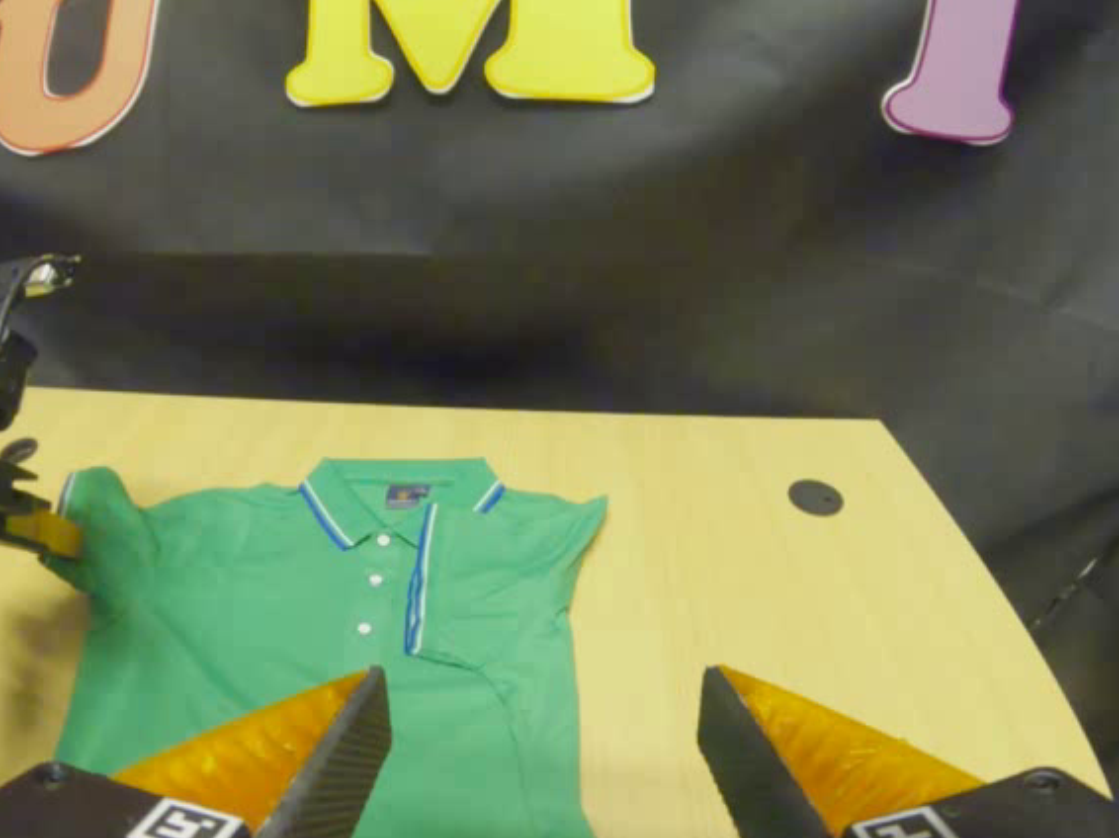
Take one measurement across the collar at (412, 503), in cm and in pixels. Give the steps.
Physical size ≈ 16.1 cm
Edge pixels: (307, 503), (495, 503)
Size in pixels = 495 − 307 = 188 px
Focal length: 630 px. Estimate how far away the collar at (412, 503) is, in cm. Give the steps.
Depth = focal length × physical size / size in pixels = 630 × 16.1 / 188 = 54.0 cm
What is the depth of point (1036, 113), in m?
0.41
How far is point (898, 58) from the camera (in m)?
0.41
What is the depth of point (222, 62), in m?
0.47
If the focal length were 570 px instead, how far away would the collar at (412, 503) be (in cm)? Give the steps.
Depth = focal length × physical size / size in pixels = 570 × 16.1 / 188 = 48.8 cm
